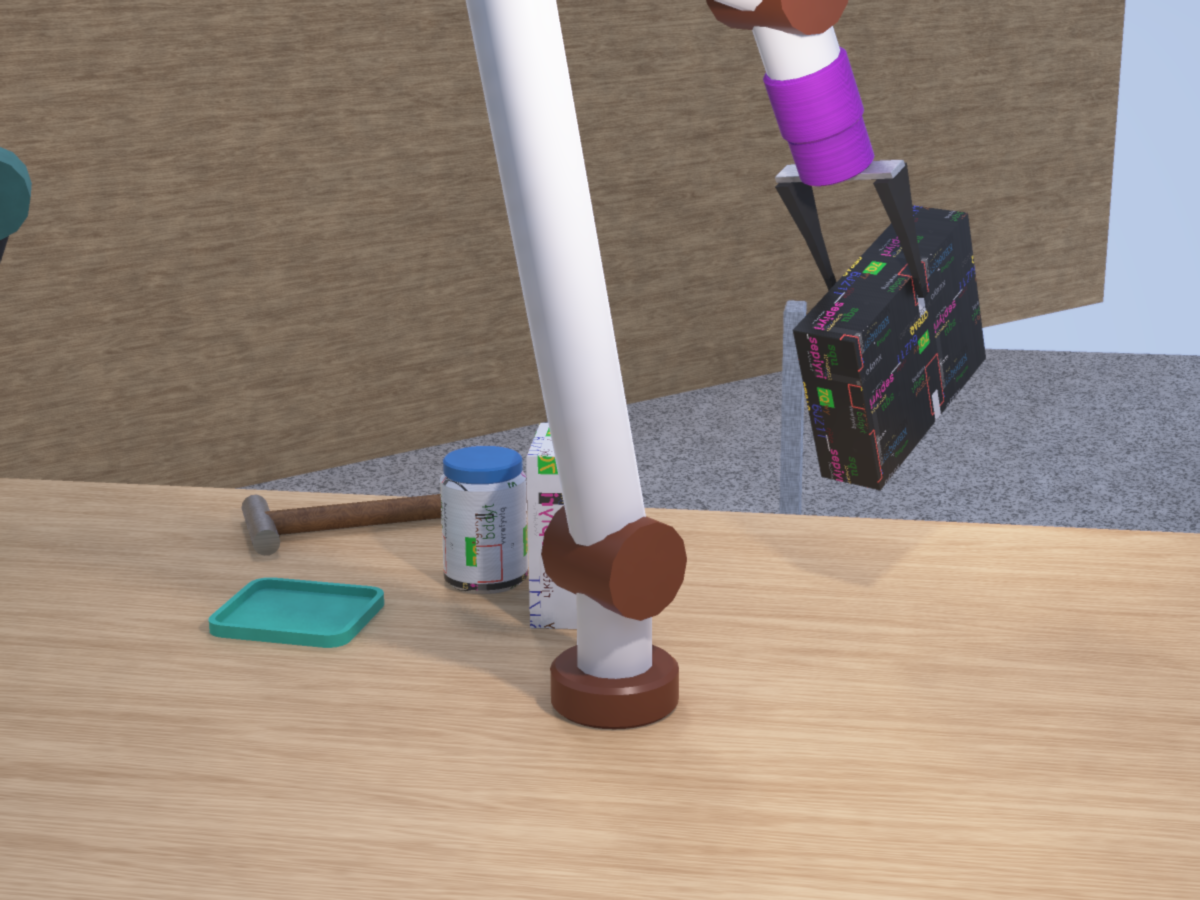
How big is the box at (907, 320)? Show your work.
Actual size ≈ 22.6 cm
Endpoints: (814, 438), (971, 241)
Size in pixels = sqrt((971 - 814)^2 + (438 - 241)^2) = 252 px
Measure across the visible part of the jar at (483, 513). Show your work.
Actual size ≈ 13.6 cm
Endpoints: (482, 446), (485, 593)
Size in pixels = sqrt((485 - 482)^2 + (593 - 446)^2) = 147 px
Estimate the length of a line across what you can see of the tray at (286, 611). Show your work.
Actual size ≈ 13.9 cm
Endpoints: (222, 605), (370, 619)
Size in pixels = sqrt((370 - 222)^2 + (619 - 605)^2) = 149 px
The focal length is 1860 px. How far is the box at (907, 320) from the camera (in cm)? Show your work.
Depth = focal length * actual size / size in pixels = 1860 * 22.6 / 252 = 166.8 cm
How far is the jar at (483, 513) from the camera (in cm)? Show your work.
Depth = focal length * actual size / size in pixels = 1860 * 13.6 / 147 = 172.1 cm
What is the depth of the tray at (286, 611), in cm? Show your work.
Depth = focal length * actual size / size in pixels = 1860 * 13.9 / 149 = 173.5 cm
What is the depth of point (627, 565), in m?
1.408
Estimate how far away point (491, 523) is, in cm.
169.0
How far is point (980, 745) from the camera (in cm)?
141.6
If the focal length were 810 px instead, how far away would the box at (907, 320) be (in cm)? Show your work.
Depth = focal length * actual size / size in pixels = 810 * 22.6 / 252 = 72.6 cm
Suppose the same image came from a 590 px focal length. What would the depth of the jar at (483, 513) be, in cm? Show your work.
Depth = focal length * actual size / size in pixels = 590 * 13.6 / 147 = 54.6 cm
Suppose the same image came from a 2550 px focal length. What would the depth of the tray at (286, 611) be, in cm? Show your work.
Depth = focal length * actual size / size in pixels = 2550 * 13.9 / 149 = 237.9 cm
